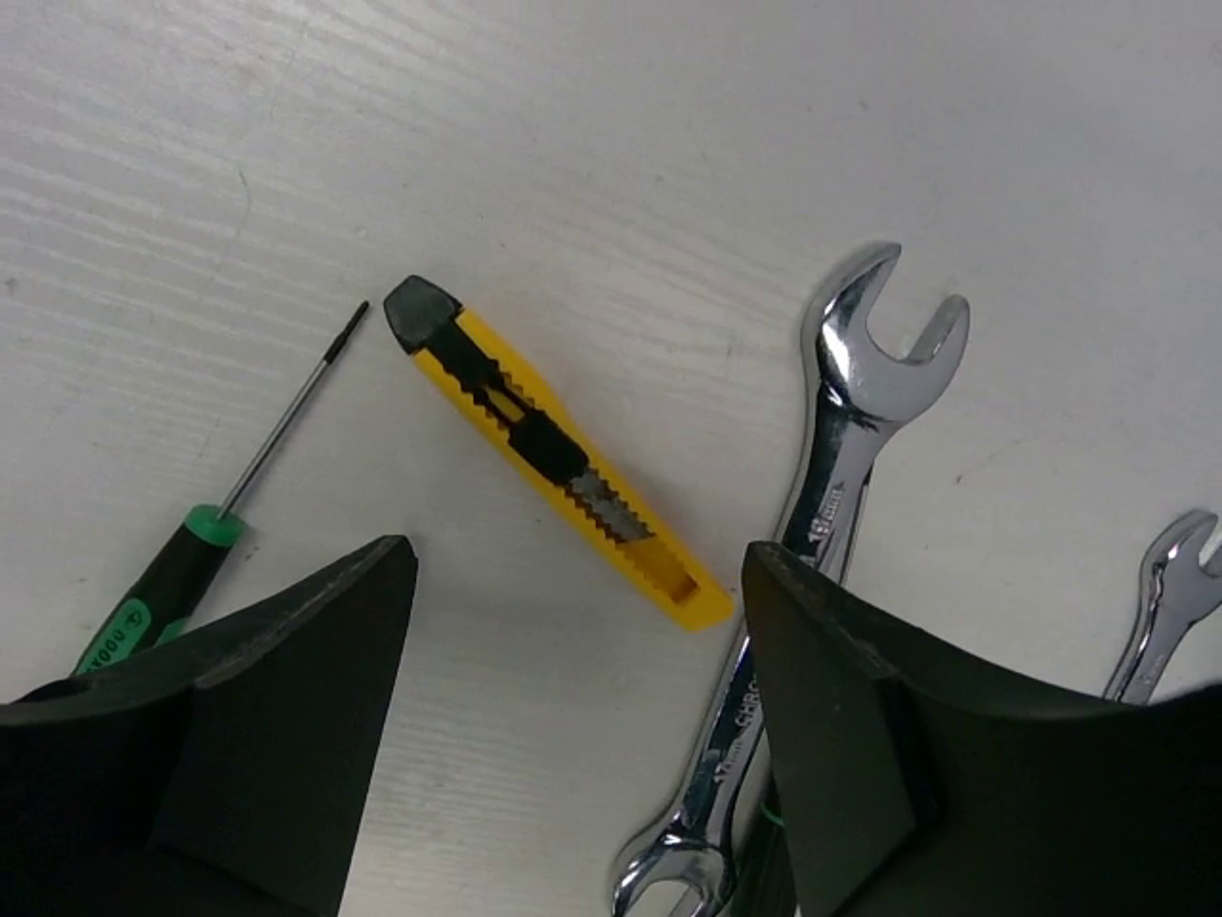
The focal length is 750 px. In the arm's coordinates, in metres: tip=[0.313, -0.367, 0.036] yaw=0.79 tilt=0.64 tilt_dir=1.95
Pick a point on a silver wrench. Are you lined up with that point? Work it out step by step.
Silver wrench: pixel (825, 507)
Going straight down, the gripper lands at: (561, 533)
Error right in the image ≈ 0.061 m
Error up in the image ≈ 0.003 m
Image right, in the arm's axes = (cos(yaw), sin(yaw)) = (cos(0.79), sin(0.79)) = (0.704, 0.710)
Image up, in the arm's axes = (-sin(yaw), cos(yaw)) = (-0.710, 0.704)
Move = error right * image right + error up * image up = 0.061 * (0.704, 0.710) + 0.003 * (-0.710, 0.704) = (0.041, 0.045) m
Goal = tip + move = (0.313, -0.367) + (0.041, 0.045) = (0.354, -0.322) m
Length of the move = sqrt(0.041^2 + 0.045^2) = 0.061 m
Lined up (within 0.02 m)? 0.061 >= 0.02, so no
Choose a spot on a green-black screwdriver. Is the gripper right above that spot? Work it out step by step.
Green-black screwdriver: pixel (180, 572)
Going straight down, the gripper lands at: (561, 533)
Error right in the image ≈ -0.074 m
Error up in the image ≈ 0.002 m
Image right, in the arm's axes = (cos(yaw), sin(yaw)) = (cos(0.79), sin(0.79)) = (0.704, 0.710)
Image up, in the arm's axes = (-sin(yaw), cos(yaw)) = (-0.710, 0.704)
Move = error right * image right + error up * image up = -0.074 * (0.704, 0.710) + 0.002 * (-0.710, 0.704) = (-0.054, -0.051) m
Goal = tip + move = (0.313, -0.367) + (-0.054, -0.051) = (0.259, -0.418) m
Length of the move = sqrt((-0.054)^2 + (-0.051)^2) = 0.074 m
Lined up (within 0.02 m)? 0.074 >= 0.02, so no
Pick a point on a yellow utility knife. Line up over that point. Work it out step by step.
Yellow utility knife: pixel (554, 449)
Going straight down, the gripper lands at: (561, 533)
Error right in the image ≈ -0.003 m
Error up in the image ≈ 0.021 m
Image right, in the arm's axes = (cos(yaw), sin(yaw)) = (cos(0.79), sin(0.79)) = (0.704, 0.710)
Image up, in the arm's axes = (-sin(yaw), cos(yaw)) = (-0.710, 0.704)
Move = error right * image right + error up * image up = -0.003 * (0.704, 0.710) + 0.021 * (-0.710, 0.704) = (-0.017, 0.013) m
Goal = tip + move = (0.313, -0.367) + (-0.017, 0.013) = (0.296, -0.354) m
Length of the move = sqrt((-0.017)^2 + 0.013^2) = 0.021 m
Lined up to begin with (within 0.02 m)? 0.021 >= 0.02, so no
